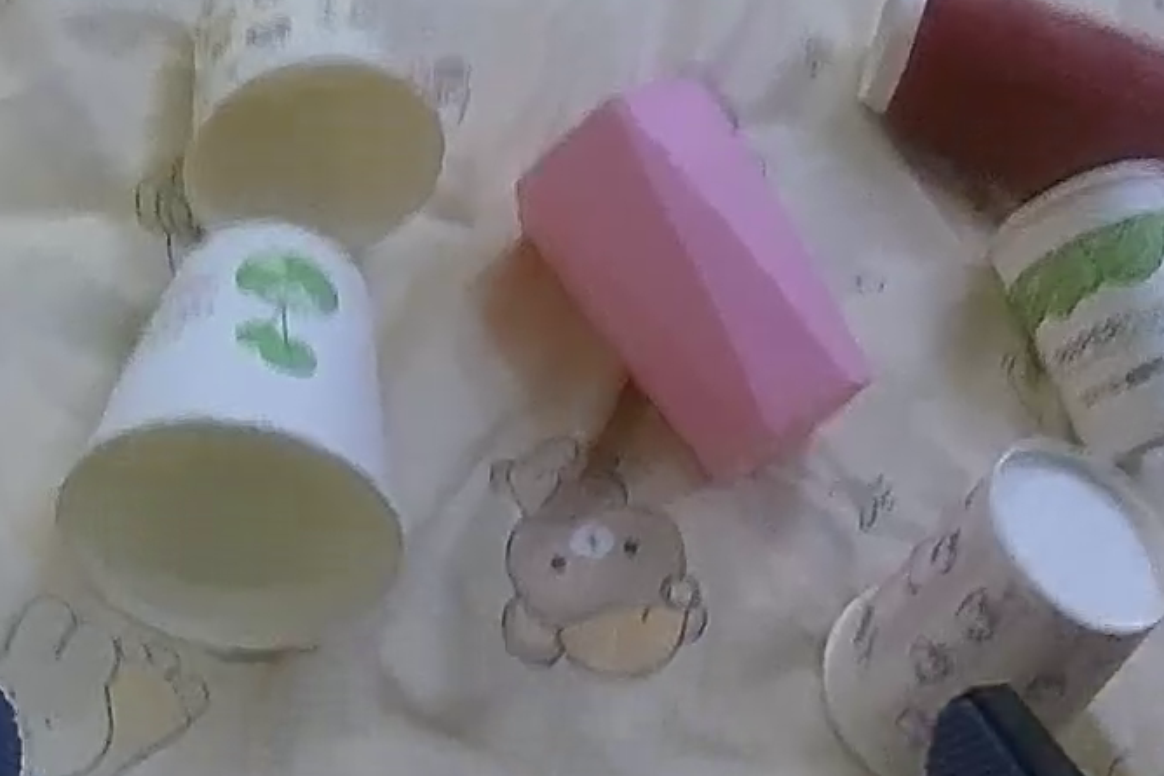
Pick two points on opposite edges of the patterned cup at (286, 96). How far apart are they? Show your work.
True span ≈ 6.6 cm
Opposite edges: (187, 85), (440, 113)
Apparent span = √((440 - 187)² + (113 - 85)²) = 255 px
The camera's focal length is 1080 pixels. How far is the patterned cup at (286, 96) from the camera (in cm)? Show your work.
Depth = focal length · true span / apparent span = 1080 · 6.6 / 255 = 28.0 cm
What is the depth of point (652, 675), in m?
0.249
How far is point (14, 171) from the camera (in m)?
0.273
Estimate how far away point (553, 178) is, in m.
0.279
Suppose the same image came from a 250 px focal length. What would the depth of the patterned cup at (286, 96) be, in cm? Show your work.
Depth = focal length · true span / apparent span = 250 · 6.6 / 255 = 6.5 cm
